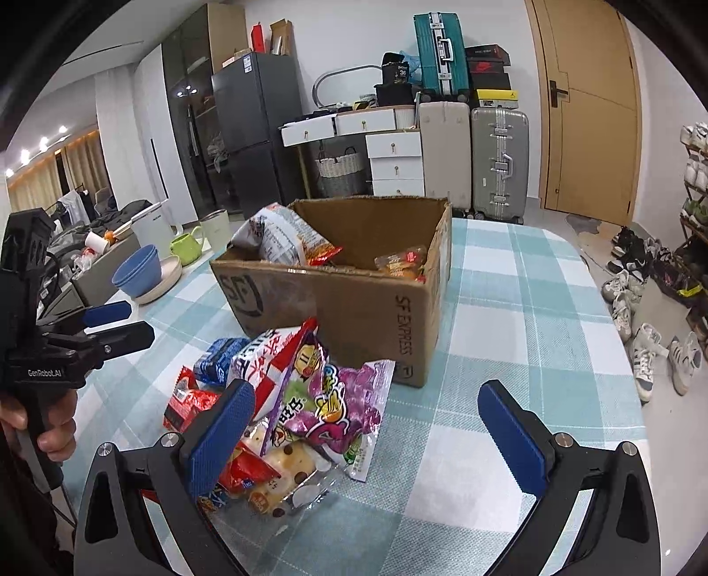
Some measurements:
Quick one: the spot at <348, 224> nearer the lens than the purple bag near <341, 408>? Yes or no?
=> No.
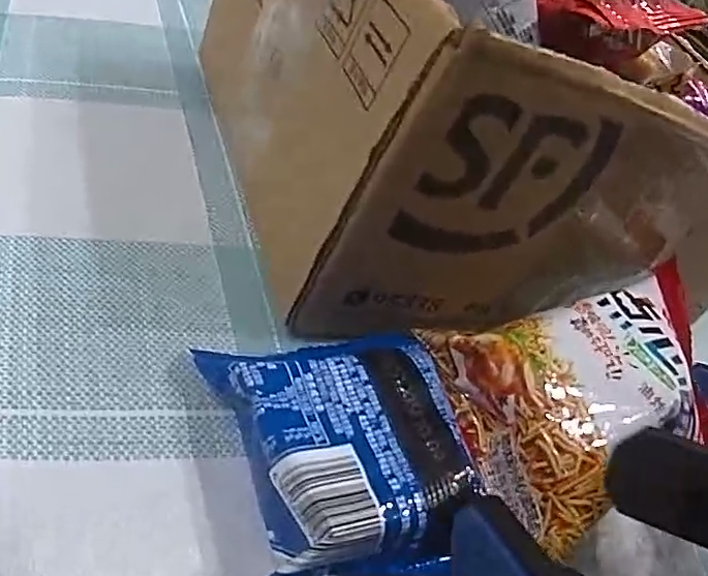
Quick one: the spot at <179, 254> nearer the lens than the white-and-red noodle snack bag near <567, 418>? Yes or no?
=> No.
